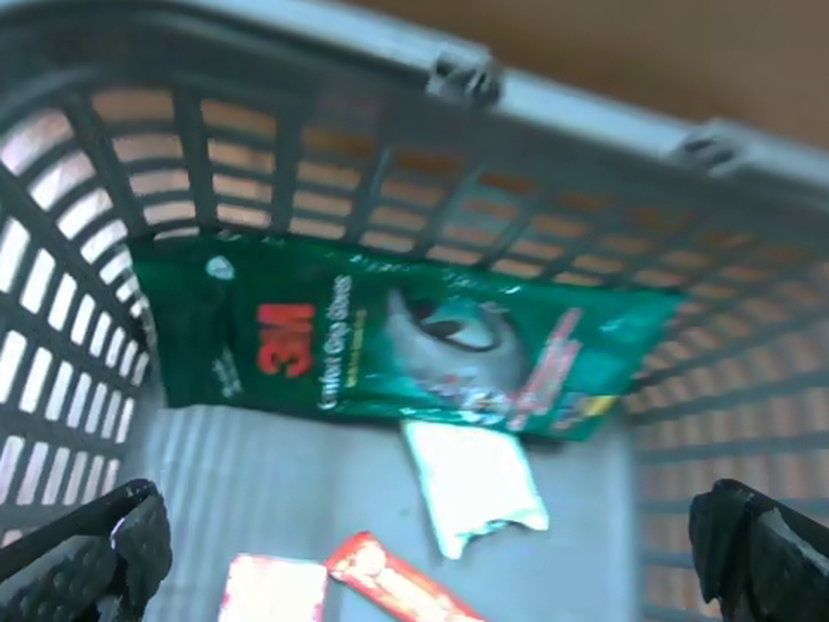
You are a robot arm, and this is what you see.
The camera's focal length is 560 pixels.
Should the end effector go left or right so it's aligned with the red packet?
left
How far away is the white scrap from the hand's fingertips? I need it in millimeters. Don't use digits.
two hundred eighty-five millimetres
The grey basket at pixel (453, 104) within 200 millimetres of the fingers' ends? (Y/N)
Y
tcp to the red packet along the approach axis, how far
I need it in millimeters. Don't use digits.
one hundred seventy-two millimetres
